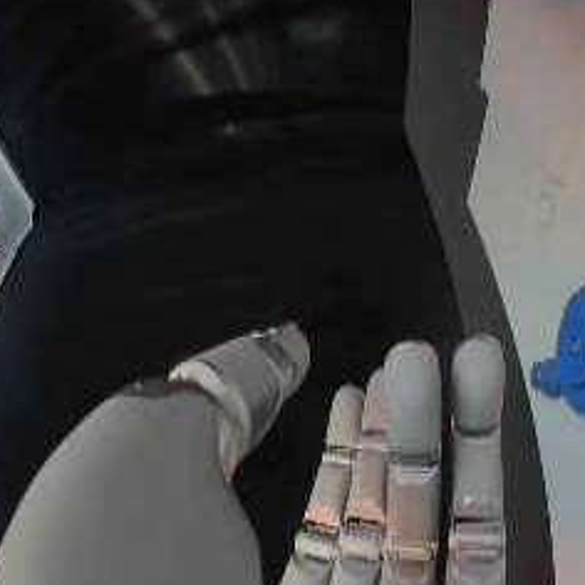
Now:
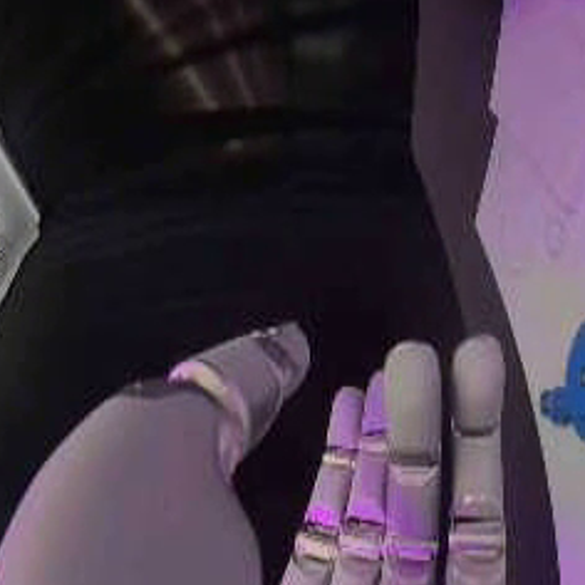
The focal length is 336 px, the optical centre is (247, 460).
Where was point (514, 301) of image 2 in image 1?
[506, 277]
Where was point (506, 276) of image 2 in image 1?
[498, 253]
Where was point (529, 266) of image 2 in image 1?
[520, 242]
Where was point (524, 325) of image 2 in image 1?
[516, 301]
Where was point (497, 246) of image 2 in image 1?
[488, 224]
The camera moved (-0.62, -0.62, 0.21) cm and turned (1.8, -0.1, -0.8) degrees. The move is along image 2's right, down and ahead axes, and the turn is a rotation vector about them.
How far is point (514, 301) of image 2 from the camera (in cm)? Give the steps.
In image 1: (506, 277)
Lens distortion: too large to triangulate
Depth ≈ 24.2 cm
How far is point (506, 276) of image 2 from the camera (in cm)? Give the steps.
In image 1: (498, 253)
Lens distortion: too large to triangulate
Depth ≈ 25.1 cm
